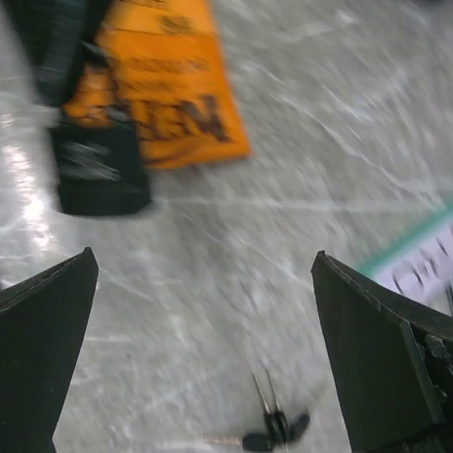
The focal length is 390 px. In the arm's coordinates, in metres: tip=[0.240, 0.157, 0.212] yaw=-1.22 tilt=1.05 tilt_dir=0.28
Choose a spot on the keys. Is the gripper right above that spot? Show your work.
Keys: pixel (272, 430)
Where the gripper would land: (187, 275)
Offset right in the image ≈ 0.076 m
Offset up in the image ≈ -0.135 m
Image right, in the arm's axes = (cos(yaw), sin(yaw)) = (cos(-1.22), sin(-1.22)) = (0.344, -0.939)
Image up, in the arm's axes = (-sin(yaw), cos(yaw)) = (0.939, 0.344)
Move = offset right × image right + offset up × image up = 0.076 × (0.344, -0.939) + (-0.135) × (0.939, 0.344) = (-0.101, -0.118) m
Goal = tip + move = (0.240, 0.157) + (-0.101, -0.118) = (0.139, 0.039) m
Distance to move = √((-0.101)² + (-0.118)²) = 0.155 m
Lined up (within 0.02 m)? 0.155 ≥ 0.02, so no
